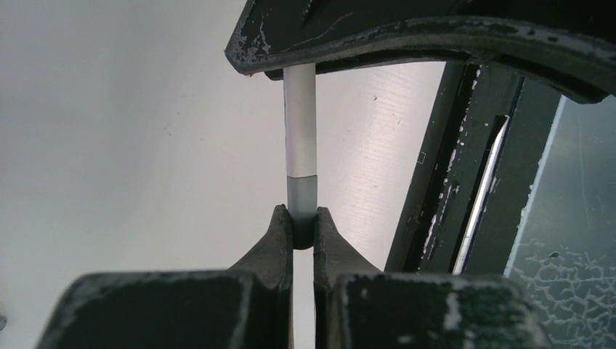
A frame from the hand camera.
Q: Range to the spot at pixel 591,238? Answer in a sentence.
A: From the viewpoint of this photo, the spot at pixel 591,238 is 41.3 centimeters away.
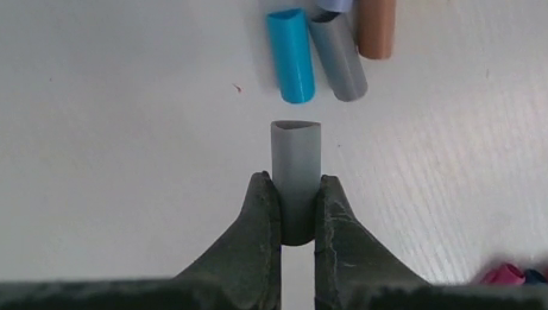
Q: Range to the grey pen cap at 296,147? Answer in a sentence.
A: From the viewpoint of this photo, the grey pen cap at 296,147 is 12.1 centimeters away.
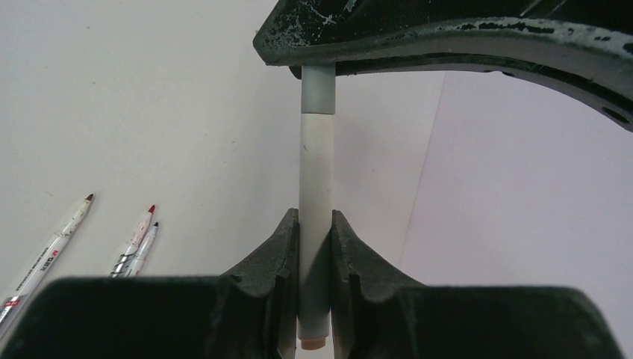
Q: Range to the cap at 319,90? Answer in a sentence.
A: From the viewpoint of this photo, the cap at 319,90 is 11.5 centimeters away.
